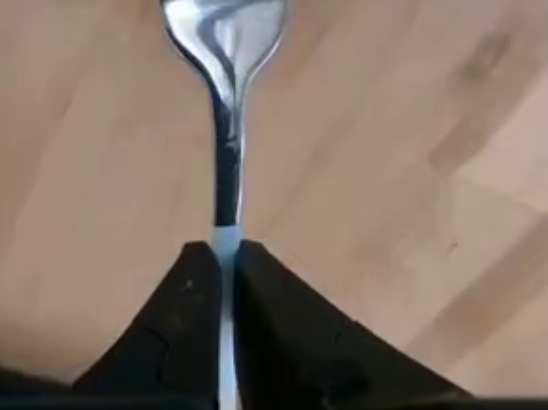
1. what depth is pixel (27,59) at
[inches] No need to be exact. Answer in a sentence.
Its depth is about 5 inches.
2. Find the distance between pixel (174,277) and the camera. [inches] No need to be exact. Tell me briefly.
Roughly 3 inches.
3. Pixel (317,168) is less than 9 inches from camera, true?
yes
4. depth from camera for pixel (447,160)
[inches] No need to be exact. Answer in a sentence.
The depth is 7 inches.
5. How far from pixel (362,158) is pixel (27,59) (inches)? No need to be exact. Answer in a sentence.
That's roughly 3 inches.
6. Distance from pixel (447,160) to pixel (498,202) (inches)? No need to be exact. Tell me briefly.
roughly 1 inch
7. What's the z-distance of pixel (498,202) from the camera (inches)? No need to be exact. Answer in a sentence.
That's 7 inches.
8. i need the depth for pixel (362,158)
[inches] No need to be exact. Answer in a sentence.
I'd estimate 6 inches.
